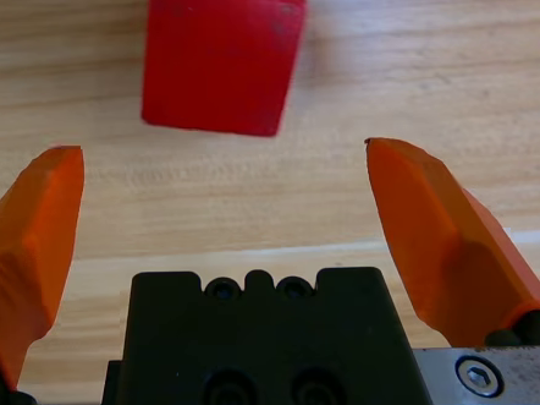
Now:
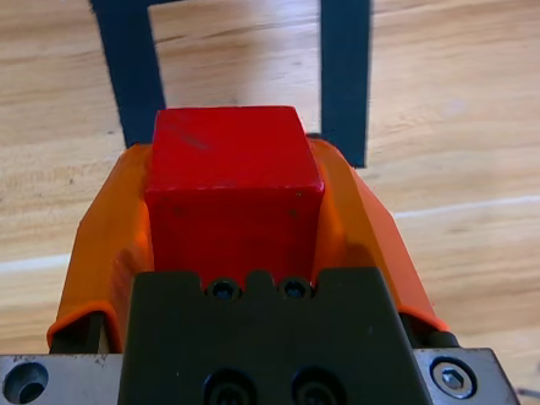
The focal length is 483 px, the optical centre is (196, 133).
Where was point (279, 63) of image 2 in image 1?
out of view
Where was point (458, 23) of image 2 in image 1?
out of view
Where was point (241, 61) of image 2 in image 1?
out of view
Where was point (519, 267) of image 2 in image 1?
out of view
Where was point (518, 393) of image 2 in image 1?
out of view
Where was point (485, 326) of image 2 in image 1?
out of view
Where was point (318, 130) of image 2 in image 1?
out of view
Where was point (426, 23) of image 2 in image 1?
out of view
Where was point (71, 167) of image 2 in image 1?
out of view
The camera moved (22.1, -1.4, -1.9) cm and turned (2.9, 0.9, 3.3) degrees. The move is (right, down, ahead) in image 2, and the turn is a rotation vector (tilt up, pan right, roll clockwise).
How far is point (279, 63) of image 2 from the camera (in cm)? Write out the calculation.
Match in image 1: out of view, so can't triangulate
Depth by eye: about 18.7 cm
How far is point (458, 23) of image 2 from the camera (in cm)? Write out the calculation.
Match in image 1: out of view, so can't triangulate
Depth by eye: about 18.1 cm
